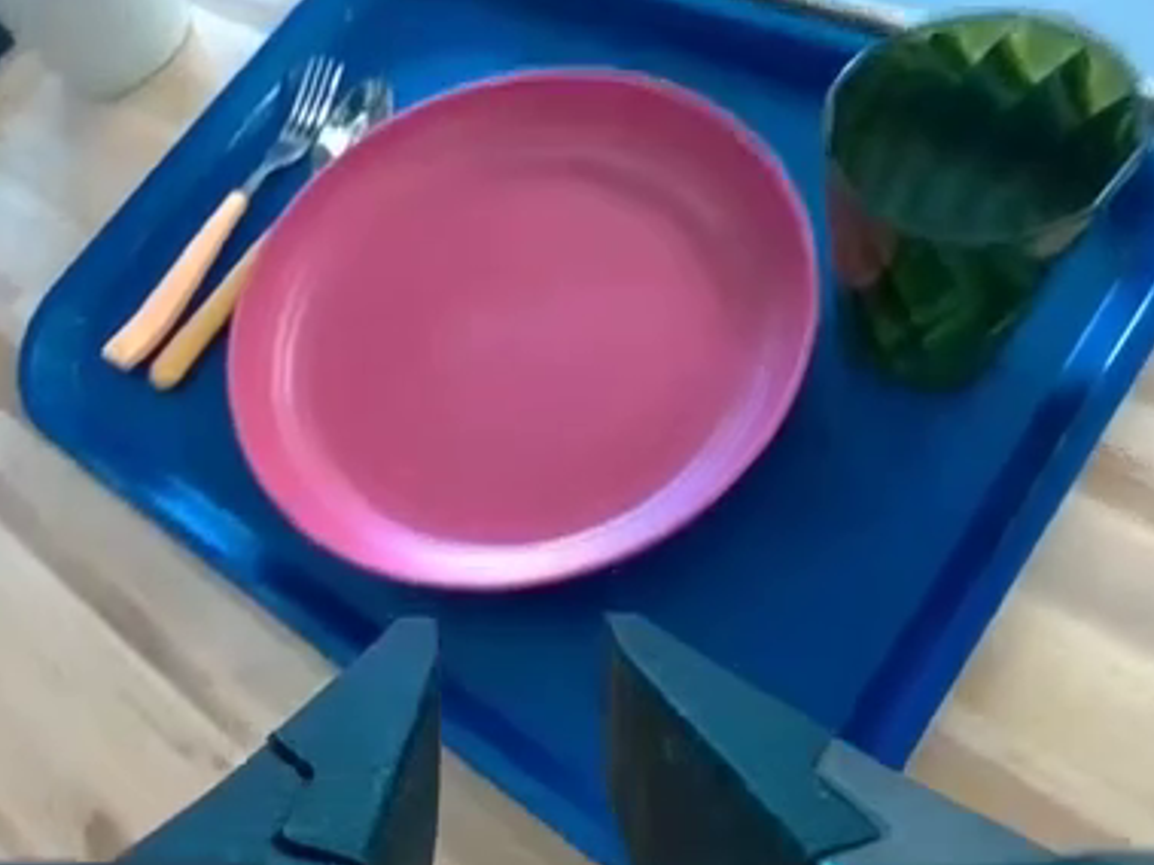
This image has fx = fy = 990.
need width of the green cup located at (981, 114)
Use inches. About 3.5 in.
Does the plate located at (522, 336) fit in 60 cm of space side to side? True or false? true
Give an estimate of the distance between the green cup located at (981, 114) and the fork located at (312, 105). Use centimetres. About 34.1 cm, straight-line.
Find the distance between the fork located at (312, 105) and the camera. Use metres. Roughly 0.547 m.
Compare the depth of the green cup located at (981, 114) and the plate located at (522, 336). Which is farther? The plate is further away.
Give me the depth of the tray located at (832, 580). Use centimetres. Close to 37.2 cm.
